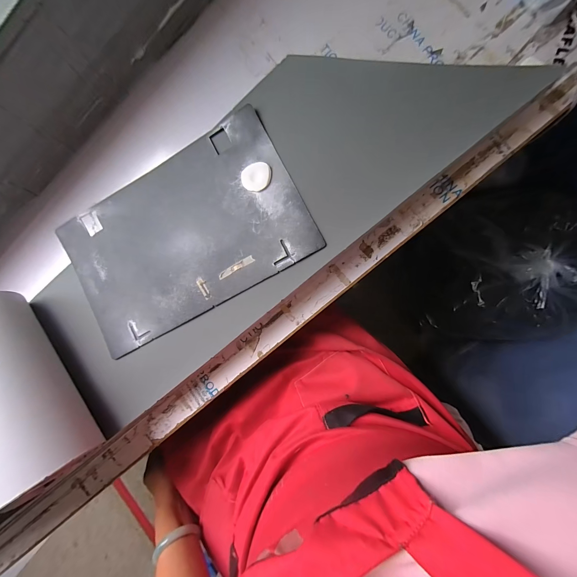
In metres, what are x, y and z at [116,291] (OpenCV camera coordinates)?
(-0.257, 0.004, 0.387)

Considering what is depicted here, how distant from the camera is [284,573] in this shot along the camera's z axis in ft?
0.599

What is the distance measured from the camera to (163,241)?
37.0 cm

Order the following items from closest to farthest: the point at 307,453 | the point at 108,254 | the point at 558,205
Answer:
1. the point at 307,453
2. the point at 108,254
3. the point at 558,205

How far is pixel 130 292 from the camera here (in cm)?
38.2

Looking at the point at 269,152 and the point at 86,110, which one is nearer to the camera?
the point at 269,152

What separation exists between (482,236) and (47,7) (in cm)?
84.2

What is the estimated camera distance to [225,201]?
361 millimetres

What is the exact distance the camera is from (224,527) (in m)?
0.382

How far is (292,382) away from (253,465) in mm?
128

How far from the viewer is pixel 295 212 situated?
346 millimetres

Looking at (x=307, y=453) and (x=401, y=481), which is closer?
(x=401, y=481)

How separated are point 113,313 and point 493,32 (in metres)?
0.650

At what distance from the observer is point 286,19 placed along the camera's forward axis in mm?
382

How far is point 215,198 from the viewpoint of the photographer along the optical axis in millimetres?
362

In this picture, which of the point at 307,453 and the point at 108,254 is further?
the point at 108,254

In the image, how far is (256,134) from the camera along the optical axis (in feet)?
1.161

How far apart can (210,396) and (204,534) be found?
22.2cm

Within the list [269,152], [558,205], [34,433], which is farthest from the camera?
[34,433]

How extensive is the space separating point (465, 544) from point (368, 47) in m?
0.532

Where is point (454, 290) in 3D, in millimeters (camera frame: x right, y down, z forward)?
(424, 4, 660)

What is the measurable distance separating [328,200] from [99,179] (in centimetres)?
40.7

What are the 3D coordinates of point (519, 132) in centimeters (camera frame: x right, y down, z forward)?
(29.9, -20.2, 33.5)
